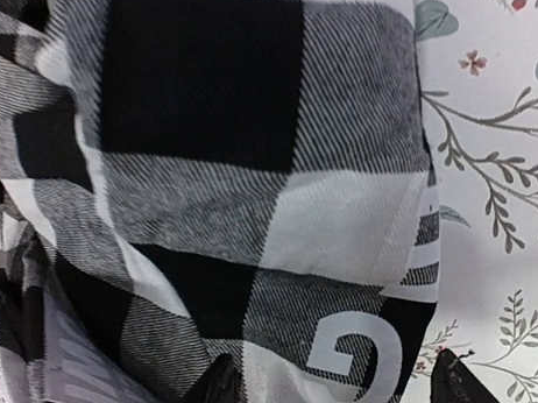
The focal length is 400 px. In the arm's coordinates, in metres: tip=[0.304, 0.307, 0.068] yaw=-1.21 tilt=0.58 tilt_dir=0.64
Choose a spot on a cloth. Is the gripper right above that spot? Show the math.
Cloth: at (199, 182)
Spot straight below the gripper: (341, 355)
Offset right in the image ≈ -0.022 m
Offset up in the image ≈ 0.048 m
Image right, in the arm's axes = (cos(yaw), sin(yaw)) = (cos(-1.21), sin(-1.21)) = (0.353, -0.936)
Image up, in the arm's axes = (-sin(yaw), cos(yaw)) = (0.936, 0.353)
Move = offset right × image right + offset up × image up = -0.022 × (0.353, -0.936) + 0.048 × (0.936, 0.353) = (0.037, 0.038) m
New position = tip + move = (0.304, 0.307) + (0.037, 0.038) = (0.341, 0.345) m
Length of the move = √(0.037² + 0.038²) = 0.053 m
Lined up (within 0.02 m)? 0.053 ≥ 0.02, so no
